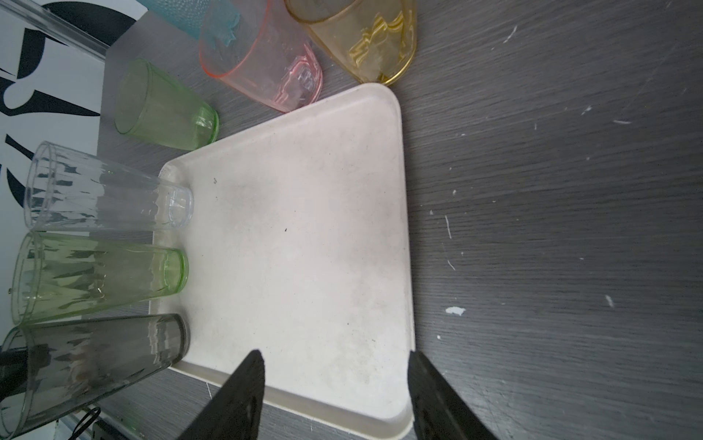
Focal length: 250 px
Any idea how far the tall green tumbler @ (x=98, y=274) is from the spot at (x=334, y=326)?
24.3 cm
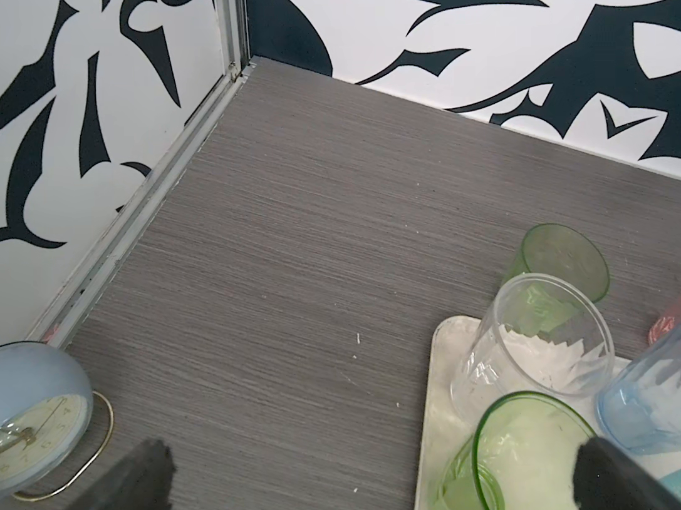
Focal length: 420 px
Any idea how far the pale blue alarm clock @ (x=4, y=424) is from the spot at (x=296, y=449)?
19.2 cm
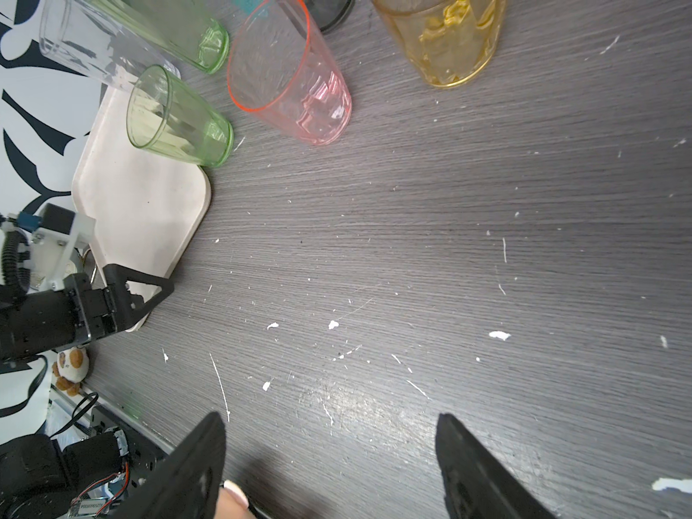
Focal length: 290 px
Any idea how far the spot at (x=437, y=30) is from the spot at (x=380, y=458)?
29.3 cm
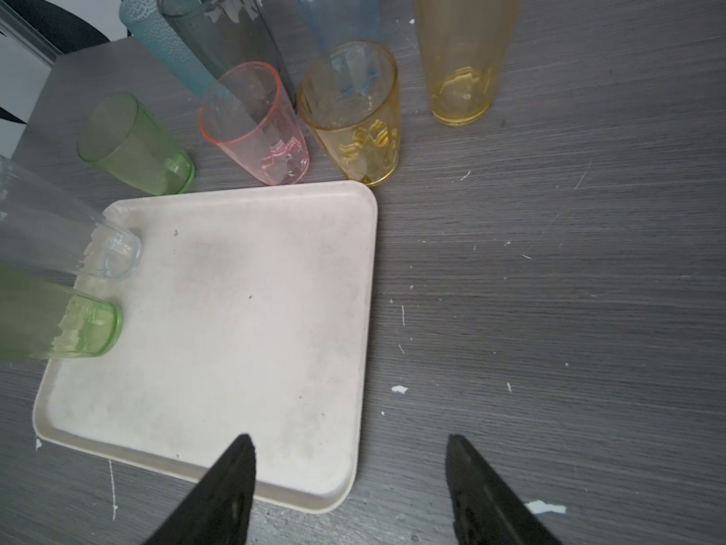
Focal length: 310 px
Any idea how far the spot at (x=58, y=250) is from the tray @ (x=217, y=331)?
16.6 cm
